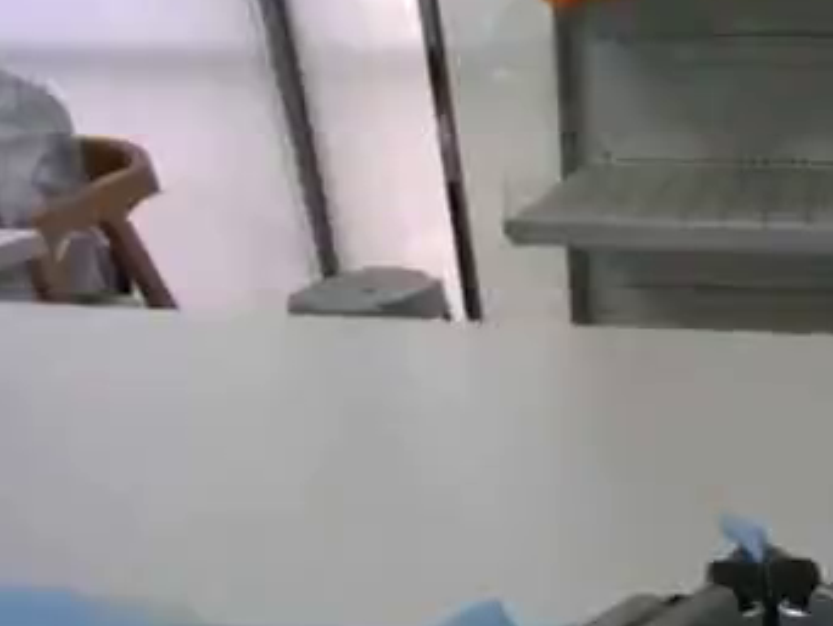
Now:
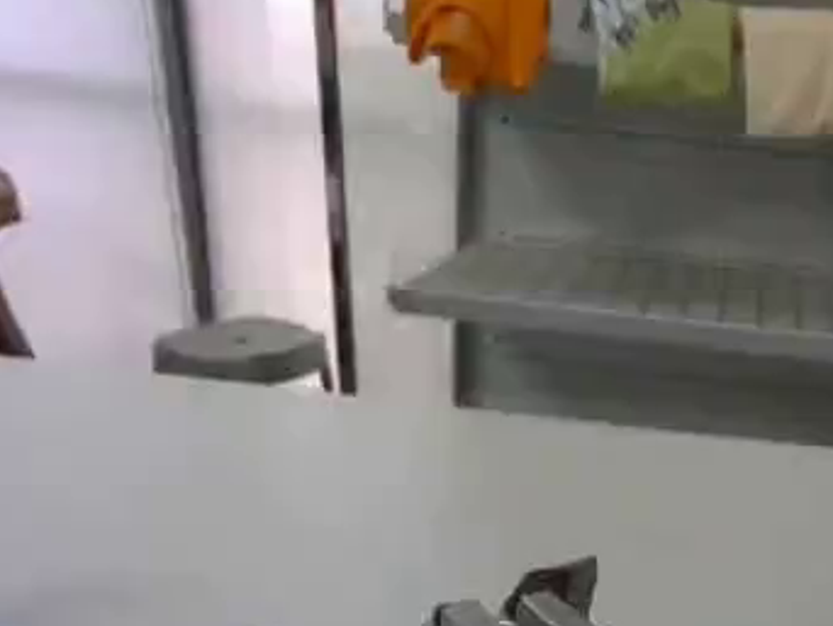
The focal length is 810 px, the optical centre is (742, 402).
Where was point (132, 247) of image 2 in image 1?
[258, 209]
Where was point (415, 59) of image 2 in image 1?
out of view
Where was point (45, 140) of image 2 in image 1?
[170, 112]
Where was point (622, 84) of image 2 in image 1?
out of view
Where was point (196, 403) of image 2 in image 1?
[338, 341]
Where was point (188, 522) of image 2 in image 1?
[347, 462]
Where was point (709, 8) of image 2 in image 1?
out of view
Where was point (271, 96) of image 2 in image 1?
[371, 46]
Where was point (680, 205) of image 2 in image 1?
[793, 107]
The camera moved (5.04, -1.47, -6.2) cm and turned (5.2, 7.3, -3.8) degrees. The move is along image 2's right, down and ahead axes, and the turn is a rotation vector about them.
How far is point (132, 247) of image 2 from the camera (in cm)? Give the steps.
Match in image 1: (258, 209)
Lens distortion: too large to triangulate
Depth by eye ≈ 180.5 cm
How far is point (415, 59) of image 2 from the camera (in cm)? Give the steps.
Match in image 1: out of view, so can't triangulate
Depth by eye ≈ 105.4 cm
